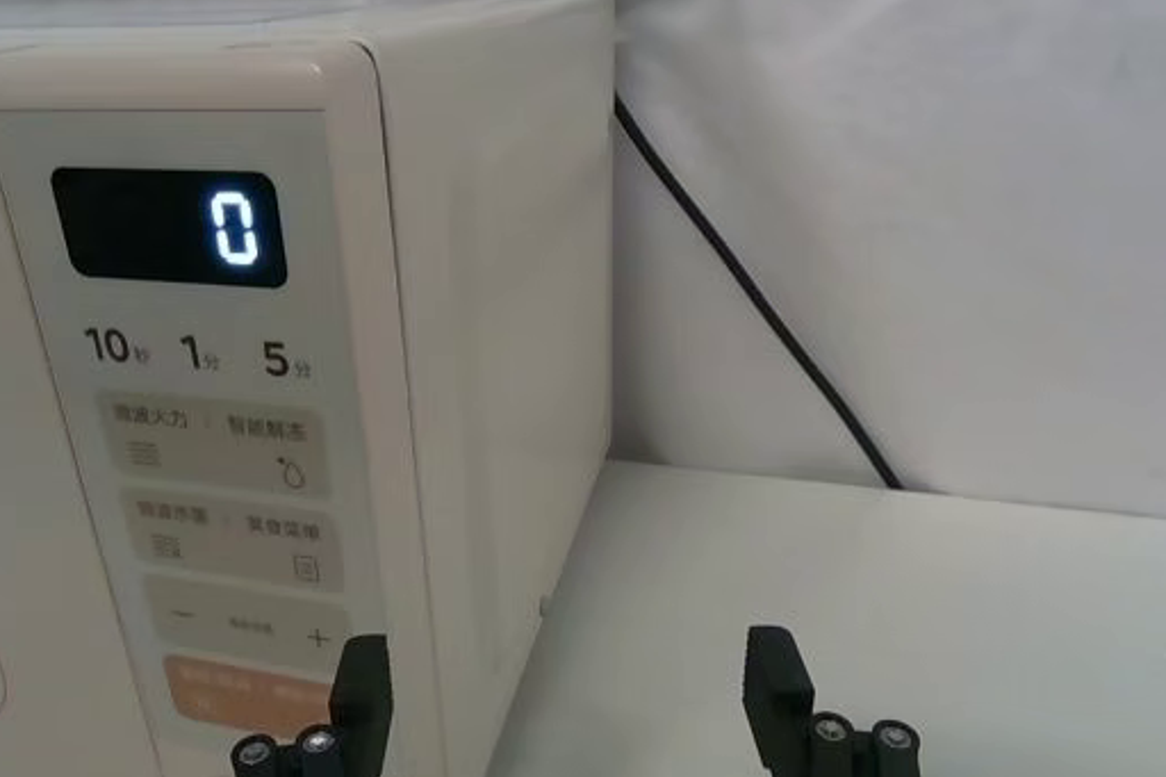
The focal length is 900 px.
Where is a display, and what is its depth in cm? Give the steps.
Pixel: (133, 224)
Endpoints: (167, 281), (171, 171)
Size in pixels = √((171 - 167)² + (281 - 171)²) = 110 px
True size ≈ 2.4 cm
Distance = focal length · true size / size in pixels = 900 · 2.4 / 110 = 19.6 cm
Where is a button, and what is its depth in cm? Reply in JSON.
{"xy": [285, 630], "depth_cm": 22.5}
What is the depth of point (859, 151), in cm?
41.4
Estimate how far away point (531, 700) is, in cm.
35.7
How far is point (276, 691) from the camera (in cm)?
23.6
